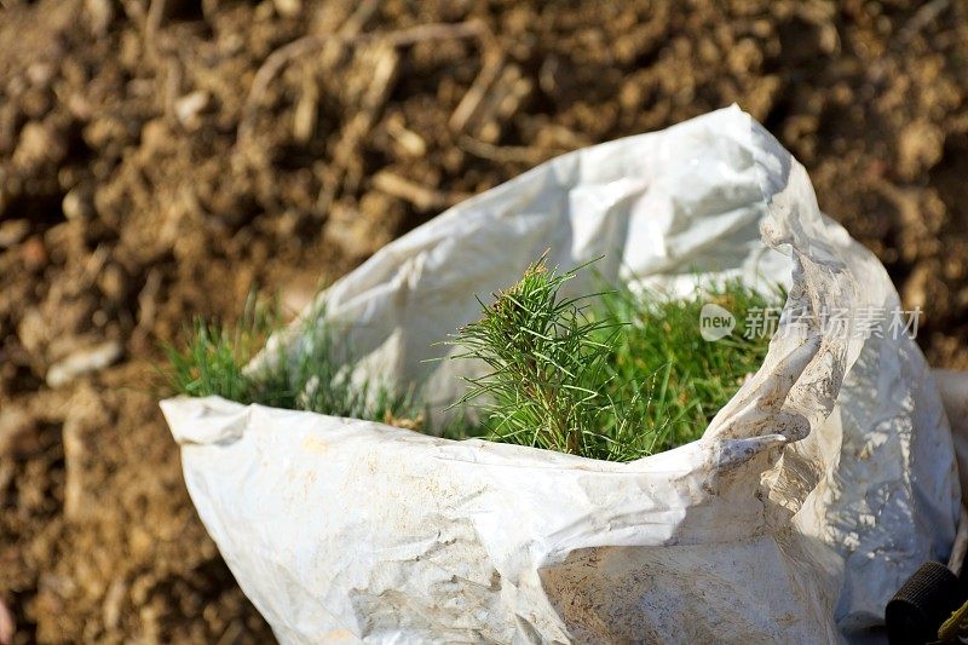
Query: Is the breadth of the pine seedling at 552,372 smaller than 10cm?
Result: Yes.
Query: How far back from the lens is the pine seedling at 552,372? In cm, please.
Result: 63.6cm.
